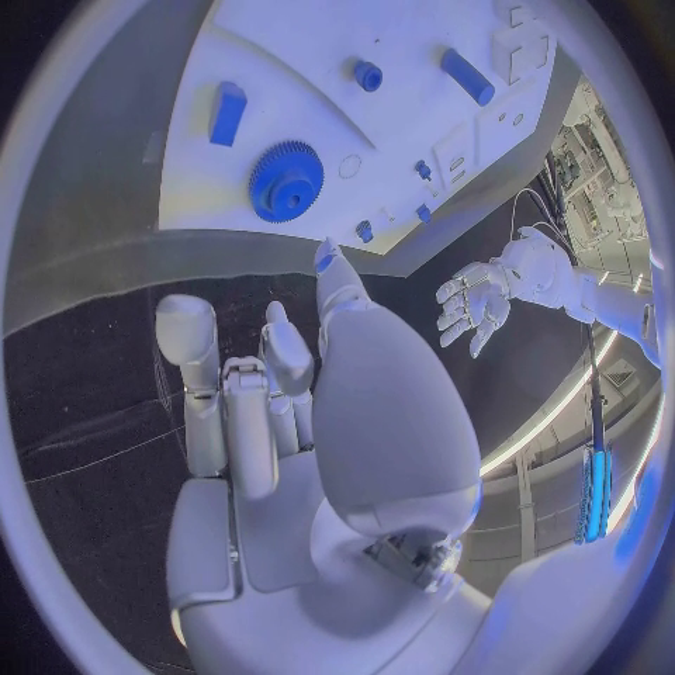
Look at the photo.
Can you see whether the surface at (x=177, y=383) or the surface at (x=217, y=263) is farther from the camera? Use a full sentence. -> Of the surface at (x=177, y=383) and the surface at (x=217, y=263), the one farther from the camera is the surface at (x=177, y=383).
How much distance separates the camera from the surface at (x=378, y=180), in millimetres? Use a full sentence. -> Looking through the camera, the surface at (x=378, y=180) is about 177 millimetres away.
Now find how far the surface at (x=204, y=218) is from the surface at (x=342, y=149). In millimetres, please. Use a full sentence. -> The distance from the surface at (x=342, y=149) to the surface at (x=204, y=218) is 119 millimetres.
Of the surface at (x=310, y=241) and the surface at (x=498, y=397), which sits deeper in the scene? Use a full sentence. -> Between the surface at (x=310, y=241) and the surface at (x=498, y=397), the more distant from the lens is the surface at (x=498, y=397).
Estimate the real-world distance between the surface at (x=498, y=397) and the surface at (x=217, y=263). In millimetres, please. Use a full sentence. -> The distance separating the surface at (x=498, y=397) and the surface at (x=217, y=263) is roughly 1279 millimetres.
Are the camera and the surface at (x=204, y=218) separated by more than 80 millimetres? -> Yep.
